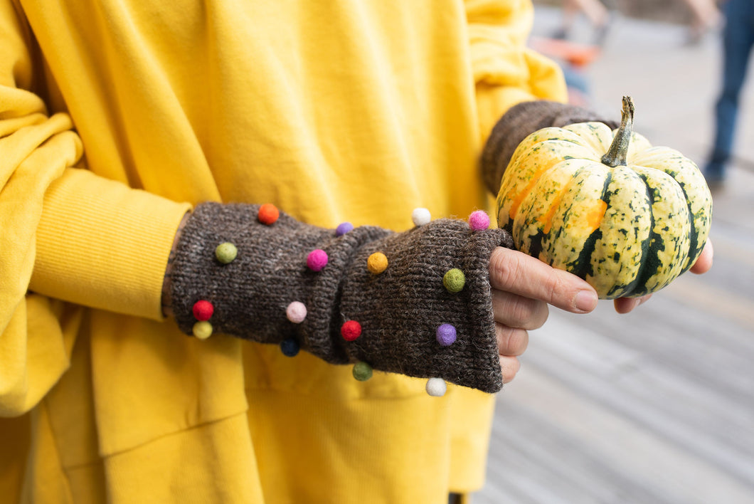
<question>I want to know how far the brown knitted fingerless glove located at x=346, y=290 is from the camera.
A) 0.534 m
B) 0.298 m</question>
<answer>A</answer>
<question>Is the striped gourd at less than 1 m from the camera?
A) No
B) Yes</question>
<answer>B</answer>
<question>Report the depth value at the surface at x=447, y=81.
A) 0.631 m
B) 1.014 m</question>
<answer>A</answer>
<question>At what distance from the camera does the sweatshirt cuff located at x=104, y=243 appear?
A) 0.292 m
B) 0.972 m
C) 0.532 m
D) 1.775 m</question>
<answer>C</answer>
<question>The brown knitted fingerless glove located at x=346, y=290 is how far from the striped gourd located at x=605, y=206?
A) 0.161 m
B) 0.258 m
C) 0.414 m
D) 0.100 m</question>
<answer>A</answer>
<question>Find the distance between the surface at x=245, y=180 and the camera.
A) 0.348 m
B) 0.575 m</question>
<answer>B</answer>
